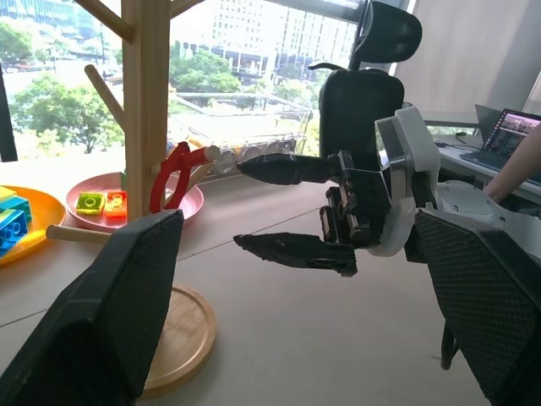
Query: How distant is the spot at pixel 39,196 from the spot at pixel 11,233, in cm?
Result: 11.7cm
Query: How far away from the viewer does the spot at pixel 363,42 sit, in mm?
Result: 949mm
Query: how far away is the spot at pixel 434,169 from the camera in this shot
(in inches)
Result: 7.9in
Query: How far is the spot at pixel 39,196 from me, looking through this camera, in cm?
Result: 48.5cm
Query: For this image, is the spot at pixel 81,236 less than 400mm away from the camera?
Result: yes
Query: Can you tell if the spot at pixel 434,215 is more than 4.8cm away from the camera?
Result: yes
